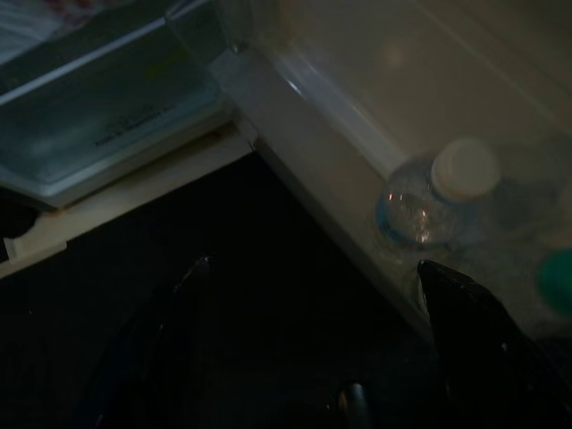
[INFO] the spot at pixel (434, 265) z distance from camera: 10.1 centimetres
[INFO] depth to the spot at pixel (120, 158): 60.3 centimetres
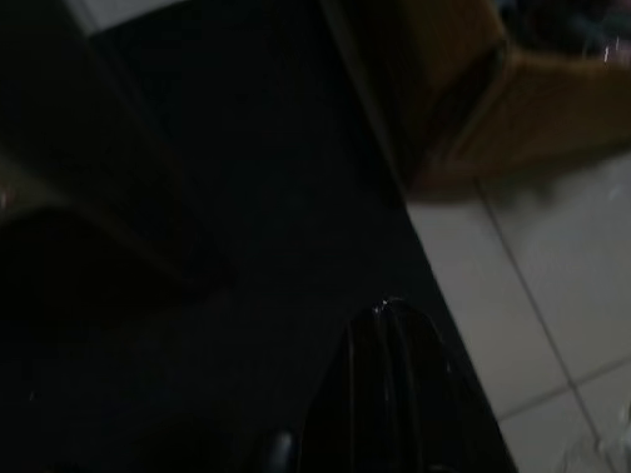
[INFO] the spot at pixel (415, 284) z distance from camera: 70.4 centimetres
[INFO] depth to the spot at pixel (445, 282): 73.7 centimetres
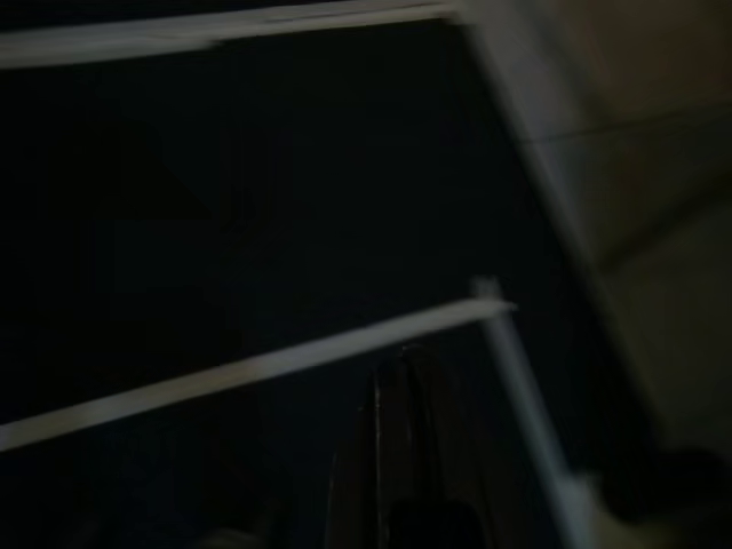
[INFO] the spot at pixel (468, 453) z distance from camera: 7.5 centimetres
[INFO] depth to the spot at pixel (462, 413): 8.1 centimetres
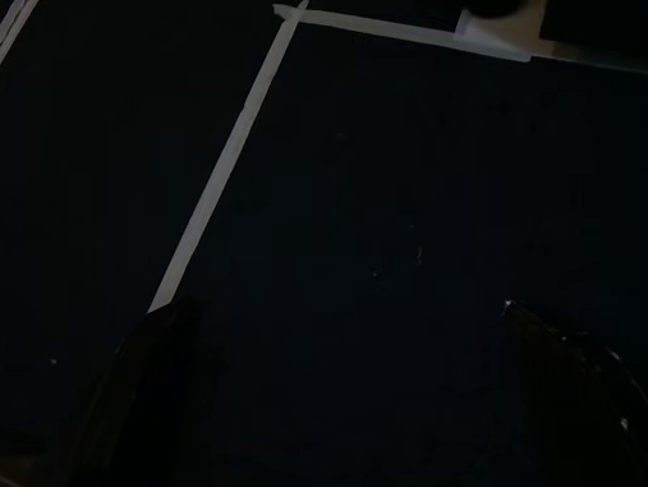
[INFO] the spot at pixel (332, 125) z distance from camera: 81.9 centimetres
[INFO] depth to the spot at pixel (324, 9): 89.7 centimetres
